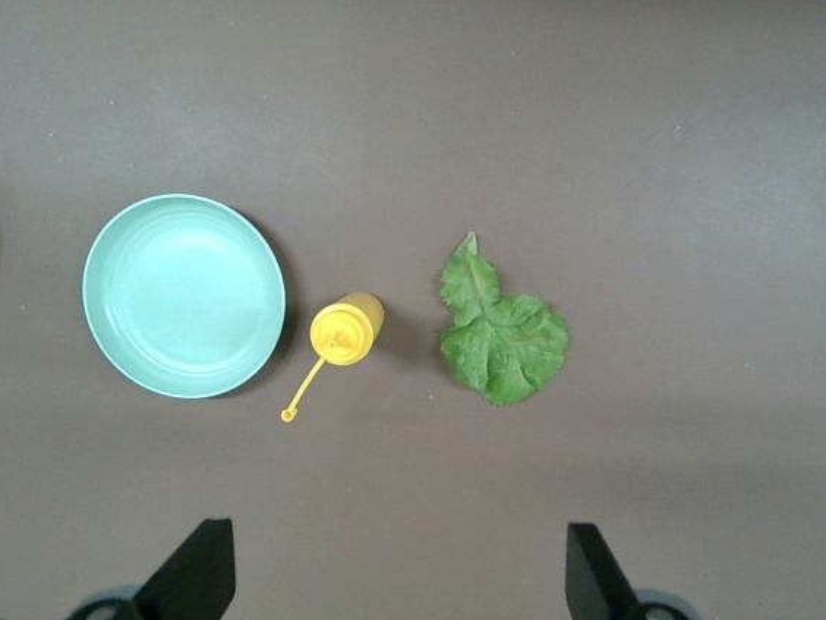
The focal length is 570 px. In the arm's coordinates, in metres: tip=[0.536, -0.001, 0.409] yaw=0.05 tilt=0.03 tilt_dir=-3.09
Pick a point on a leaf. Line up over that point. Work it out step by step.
Leaf: pixel (505, 342)
Where the gripper would land: (439, 341)
Error right in the image ≈ 0.066 m
Error up in the image ≈ 0.000 m
Image right, in the arm's axes = (cos(yaw), sin(yaw)) = (cos(0.05), sin(0.05)) = (0.999, 0.050)
Image up, in the arm's axes = (-sin(yaw), cos(yaw)) = (-0.050, 0.999)
Move = error right * image right + error up * image up = 0.066 * (0.999, 0.050) + 0.000 * (-0.050, 0.999) = (0.066, 0.003) m
Goal = tip + move = (0.536, -0.001) + (0.066, 0.003) = (0.602, 0.002) m
Distance to move = sqrt(0.066^2 + 0.003^2) = 0.066 m
Already lined up (within 0.02 m)? 0.066 >= 0.02, so no
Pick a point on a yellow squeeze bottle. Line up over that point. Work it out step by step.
Yellow squeeze bottle: pixel (346, 327)
Where the gripper would land: (439, 341)
Error right in the image ≈ -0.065 m
Error up in the image ≈ 0.031 m
Image right, in the arm's axes = (cos(yaw), sin(yaw)) = (cos(0.05), sin(0.05)) = (0.999, 0.050)
Image up, in the arm's axes = (-sin(yaw), cos(yaw)) = (-0.050, 0.999)
Move = error right * image right + error up * image up = -0.065 * (0.999, 0.050) + 0.031 * (-0.050, 0.999) = (-0.066, 0.028) m
Goal = tip + move = (0.536, -0.001) + (-0.066, 0.028) = (0.470, 0.027) m
Distance to move = sqrt((-0.066)^2 + 0.028^2) = 0.072 m
Already lined up (within 0.02 m)? 0.072 >= 0.02, so no
